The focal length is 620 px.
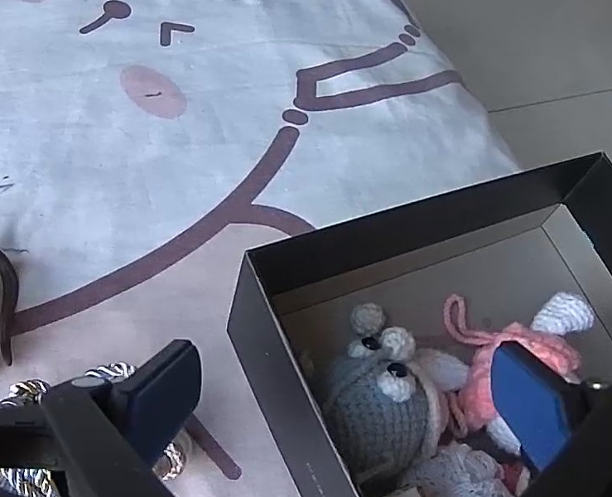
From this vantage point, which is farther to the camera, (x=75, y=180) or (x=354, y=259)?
(x=75, y=180)

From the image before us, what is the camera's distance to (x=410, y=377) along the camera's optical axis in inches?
8.57

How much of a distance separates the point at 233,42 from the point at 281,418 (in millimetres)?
240

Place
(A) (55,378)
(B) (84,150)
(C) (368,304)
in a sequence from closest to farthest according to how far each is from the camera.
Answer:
(A) (55,378) < (C) (368,304) < (B) (84,150)

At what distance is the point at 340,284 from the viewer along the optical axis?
0.902ft

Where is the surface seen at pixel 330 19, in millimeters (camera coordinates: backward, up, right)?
(-401, 156, 16)

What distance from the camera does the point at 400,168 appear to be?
34.2 centimetres

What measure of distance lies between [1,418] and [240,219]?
0.22 metres

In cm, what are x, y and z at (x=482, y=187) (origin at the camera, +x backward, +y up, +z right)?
(-25.9, 2.6, 7.6)

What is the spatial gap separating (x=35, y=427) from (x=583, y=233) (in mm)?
300

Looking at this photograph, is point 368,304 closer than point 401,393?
No

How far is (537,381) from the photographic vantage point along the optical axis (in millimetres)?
113

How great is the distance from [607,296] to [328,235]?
0.18 meters

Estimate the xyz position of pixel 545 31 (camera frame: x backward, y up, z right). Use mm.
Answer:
(-759, 293, 324)

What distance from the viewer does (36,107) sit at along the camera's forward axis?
1.028ft

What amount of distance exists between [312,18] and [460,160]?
0.14 metres

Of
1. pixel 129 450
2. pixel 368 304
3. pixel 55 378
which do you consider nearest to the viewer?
pixel 129 450

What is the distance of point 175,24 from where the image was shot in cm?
36.9

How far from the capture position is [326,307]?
285 mm

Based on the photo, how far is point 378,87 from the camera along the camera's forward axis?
371 millimetres

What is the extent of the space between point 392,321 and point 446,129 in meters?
0.14

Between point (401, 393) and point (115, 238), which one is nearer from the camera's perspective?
point (401, 393)

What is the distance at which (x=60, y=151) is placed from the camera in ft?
0.99
